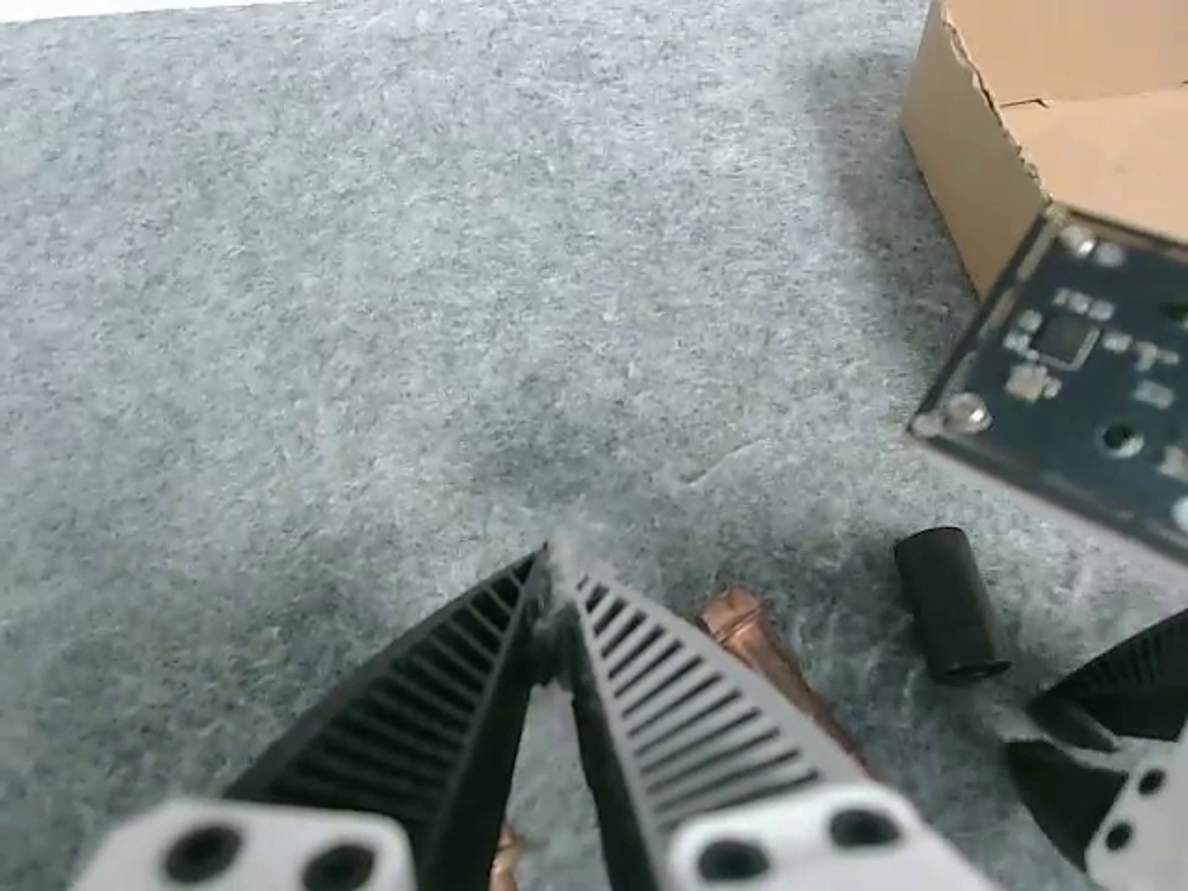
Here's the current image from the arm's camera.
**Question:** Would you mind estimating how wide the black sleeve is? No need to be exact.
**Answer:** 2 cm

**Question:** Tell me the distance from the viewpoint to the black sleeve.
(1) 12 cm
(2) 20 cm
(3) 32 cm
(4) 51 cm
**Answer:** 2

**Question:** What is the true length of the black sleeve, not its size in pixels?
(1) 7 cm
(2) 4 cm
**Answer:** 2

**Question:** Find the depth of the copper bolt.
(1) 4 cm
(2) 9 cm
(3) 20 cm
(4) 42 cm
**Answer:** 3

